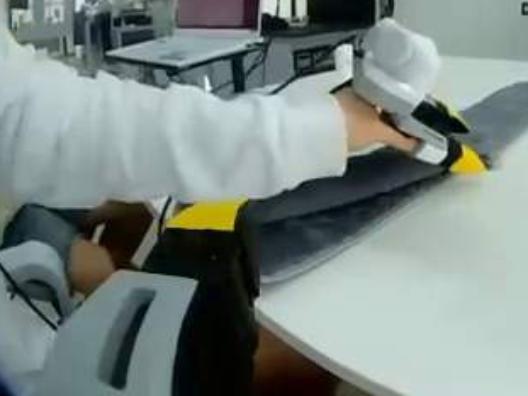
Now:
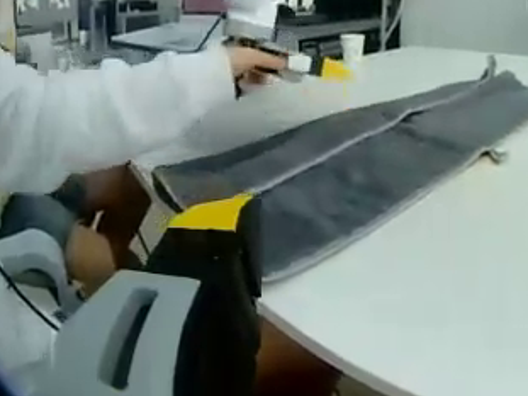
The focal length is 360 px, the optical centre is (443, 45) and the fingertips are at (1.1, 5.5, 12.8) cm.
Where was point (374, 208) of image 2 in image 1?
[370, 213]
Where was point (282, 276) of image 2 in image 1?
[280, 278]
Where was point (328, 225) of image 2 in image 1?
[326, 229]
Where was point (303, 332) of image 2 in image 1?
[300, 339]
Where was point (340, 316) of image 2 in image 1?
[337, 318]
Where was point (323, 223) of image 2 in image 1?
[321, 227]
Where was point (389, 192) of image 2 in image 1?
[385, 199]
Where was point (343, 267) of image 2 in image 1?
[342, 271]
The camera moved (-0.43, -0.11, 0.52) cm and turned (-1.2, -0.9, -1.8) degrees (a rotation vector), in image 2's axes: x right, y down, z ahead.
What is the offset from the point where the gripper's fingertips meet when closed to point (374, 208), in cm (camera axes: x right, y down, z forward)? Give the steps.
Same point in image 1: (370, 213)
Lens distortion: too large to triangulate
Depth by eye: about 31.8 cm
Right of the camera: about -6.7 cm
Down from the camera: about 15.7 cm
Offset = (right, down, depth) - fingertips = (-6.7, 15.7, 31.8) - (1.1, 5.5, 12.8) = (-7.8, 10.2, 19.0) cm
Would closing now pinch that exact spot? no
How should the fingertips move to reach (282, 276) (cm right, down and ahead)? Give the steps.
Same point in image 1: (280, 278)
Lens distortion: too large to triangulate
Depth by eye: about 20.7 cm
Right of the camera: about -12.0 cm
Down from the camera: about 17.1 cm
Offset = (right, down, depth) - fingertips = (-12.0, 17.1, 20.7) - (1.1, 5.5, 12.8) = (-13.1, 11.6, 7.9) cm
Would closing now pinch that exact spot? no
